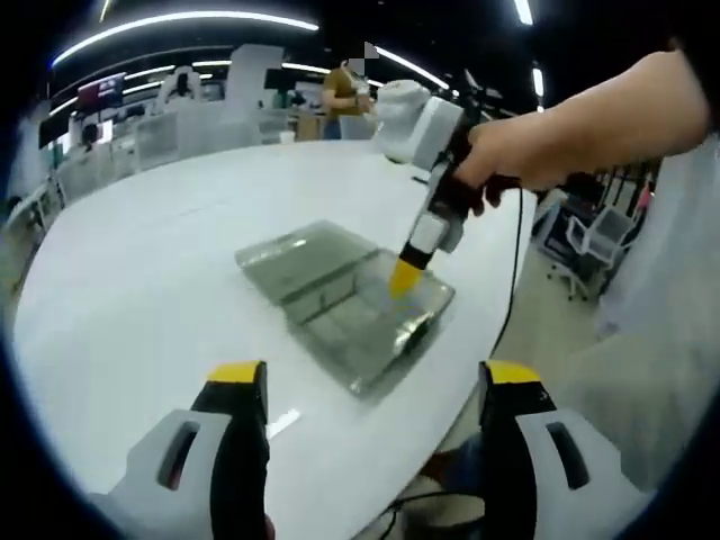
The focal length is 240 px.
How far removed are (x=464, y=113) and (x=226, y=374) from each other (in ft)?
0.752

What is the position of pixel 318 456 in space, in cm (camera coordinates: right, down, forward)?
(-4.2, 15.8, 14.4)

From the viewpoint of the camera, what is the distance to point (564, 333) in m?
1.327

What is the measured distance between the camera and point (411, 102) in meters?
0.159

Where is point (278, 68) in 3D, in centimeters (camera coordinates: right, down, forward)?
(-157.9, -333.6, 286.9)

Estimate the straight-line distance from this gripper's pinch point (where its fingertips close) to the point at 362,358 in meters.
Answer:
0.120

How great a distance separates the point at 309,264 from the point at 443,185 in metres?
0.209

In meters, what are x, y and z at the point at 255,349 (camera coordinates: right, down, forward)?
(-0.117, 0.090, 0.214)

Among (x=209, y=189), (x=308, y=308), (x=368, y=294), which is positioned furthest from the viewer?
(x=209, y=189)

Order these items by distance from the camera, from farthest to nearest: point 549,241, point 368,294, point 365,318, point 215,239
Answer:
point 549,241 > point 215,239 > point 368,294 > point 365,318

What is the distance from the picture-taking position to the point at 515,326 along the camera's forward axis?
1.337 m

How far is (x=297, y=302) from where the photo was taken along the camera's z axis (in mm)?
237

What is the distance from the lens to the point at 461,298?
0.337 metres

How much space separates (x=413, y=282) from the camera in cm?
23.2

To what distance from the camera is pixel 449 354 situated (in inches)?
9.94

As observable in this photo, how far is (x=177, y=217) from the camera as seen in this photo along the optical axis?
37.6 centimetres

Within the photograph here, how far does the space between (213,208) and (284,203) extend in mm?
163

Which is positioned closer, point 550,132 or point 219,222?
point 550,132

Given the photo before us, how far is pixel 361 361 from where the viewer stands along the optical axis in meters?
0.230

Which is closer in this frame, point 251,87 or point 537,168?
point 537,168

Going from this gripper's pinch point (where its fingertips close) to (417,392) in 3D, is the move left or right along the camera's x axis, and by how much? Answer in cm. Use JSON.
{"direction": "right", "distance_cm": 5.0}

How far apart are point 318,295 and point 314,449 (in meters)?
0.163

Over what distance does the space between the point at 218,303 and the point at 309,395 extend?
0.160 m

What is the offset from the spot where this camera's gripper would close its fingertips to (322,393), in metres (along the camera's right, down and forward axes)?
(-0.042, 0.071, 0.070)

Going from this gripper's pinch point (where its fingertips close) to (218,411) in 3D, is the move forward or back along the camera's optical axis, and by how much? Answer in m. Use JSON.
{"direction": "back", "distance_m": 0.065}
